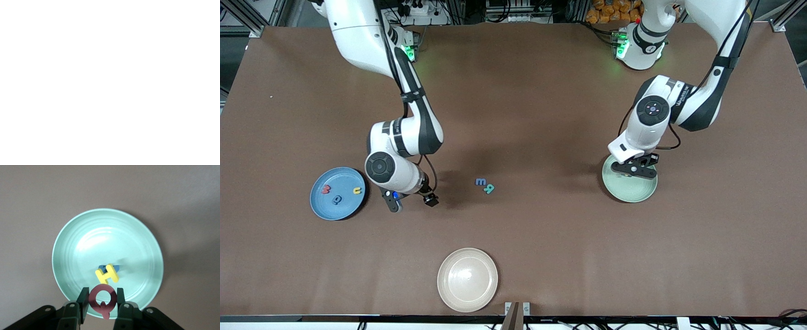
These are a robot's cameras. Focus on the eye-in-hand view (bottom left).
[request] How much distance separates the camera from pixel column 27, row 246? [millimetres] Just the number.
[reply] 291
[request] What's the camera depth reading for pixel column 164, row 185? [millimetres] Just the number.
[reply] 214
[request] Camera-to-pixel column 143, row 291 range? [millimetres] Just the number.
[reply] 241
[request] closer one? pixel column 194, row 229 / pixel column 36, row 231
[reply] pixel column 194, row 229
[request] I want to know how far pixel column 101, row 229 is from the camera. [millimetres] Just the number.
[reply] 244
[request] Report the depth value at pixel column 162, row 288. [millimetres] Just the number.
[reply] 245
